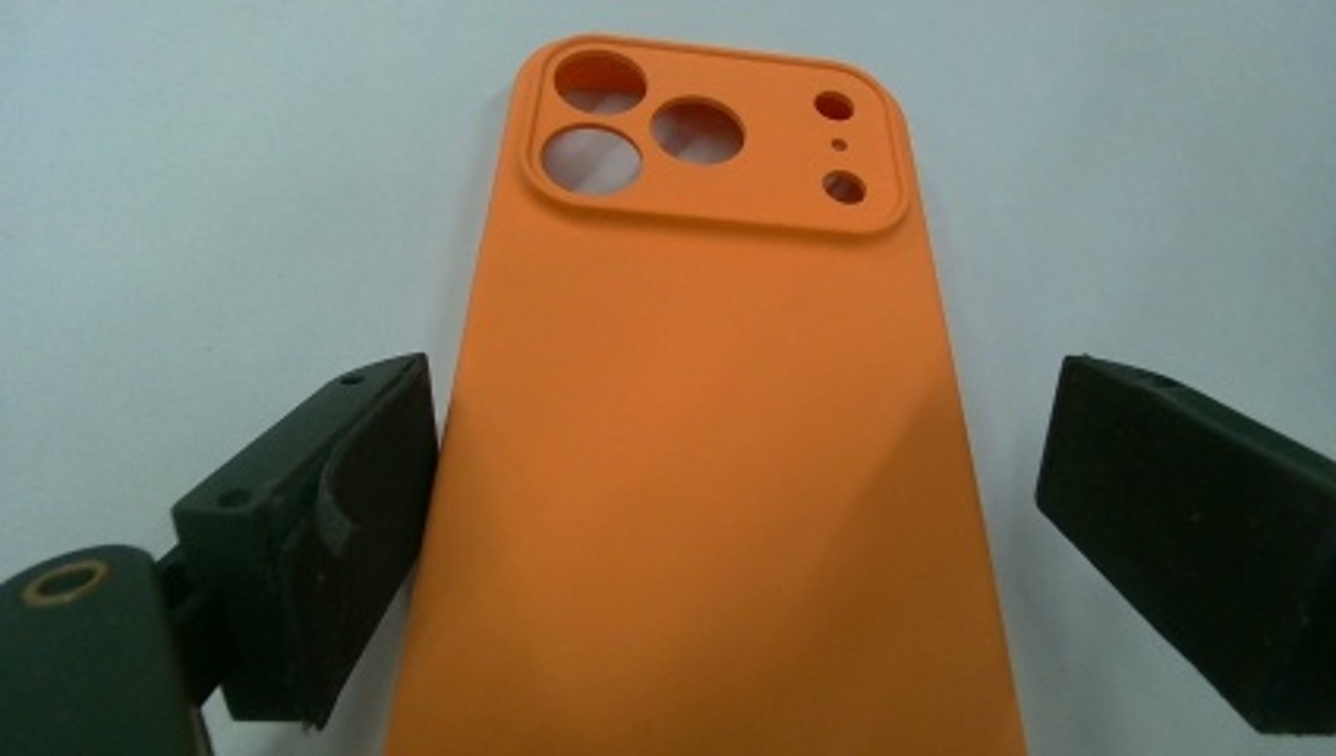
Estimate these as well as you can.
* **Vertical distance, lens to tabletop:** 10 centimetres
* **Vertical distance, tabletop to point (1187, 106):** 0 centimetres
